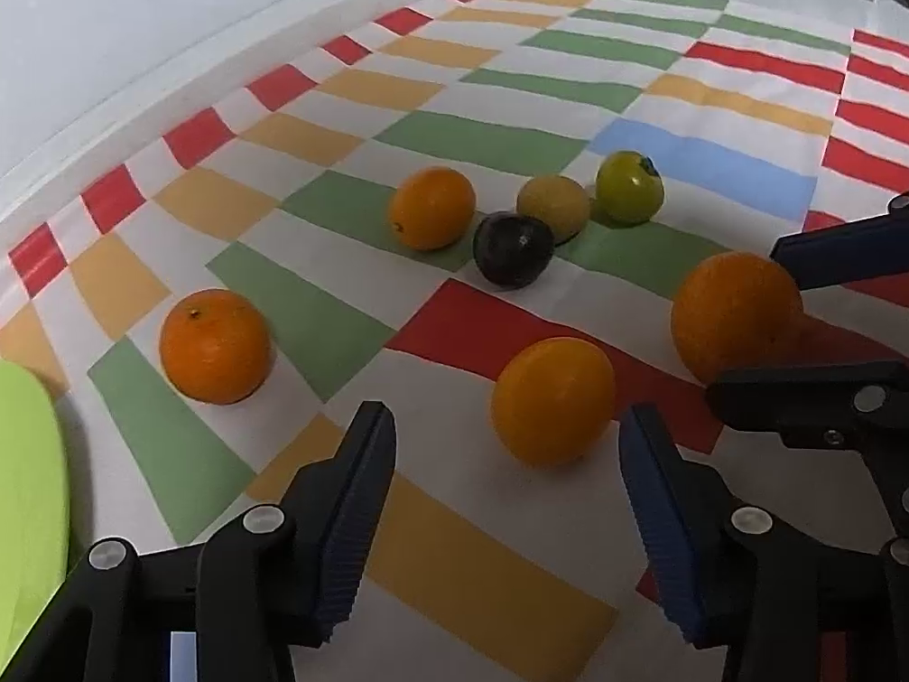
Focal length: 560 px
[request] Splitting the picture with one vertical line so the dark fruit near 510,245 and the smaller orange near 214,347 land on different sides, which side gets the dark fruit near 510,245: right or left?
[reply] Right
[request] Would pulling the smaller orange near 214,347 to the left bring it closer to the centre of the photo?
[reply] No
